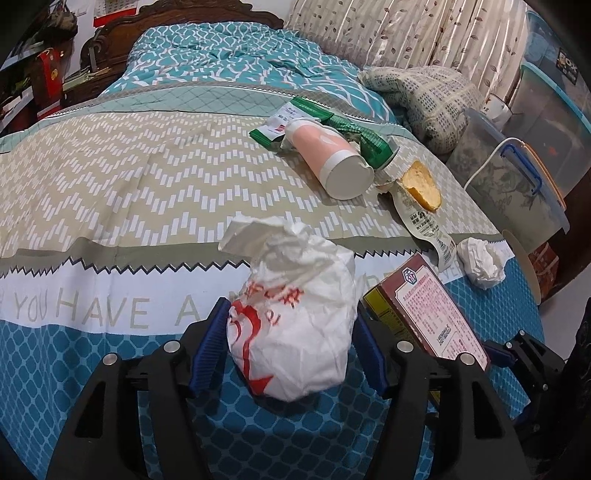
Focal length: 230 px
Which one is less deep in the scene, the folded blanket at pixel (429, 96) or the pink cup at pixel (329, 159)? The pink cup
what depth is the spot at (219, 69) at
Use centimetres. 57.8 cm
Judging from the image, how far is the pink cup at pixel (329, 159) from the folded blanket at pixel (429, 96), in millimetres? 626 mm
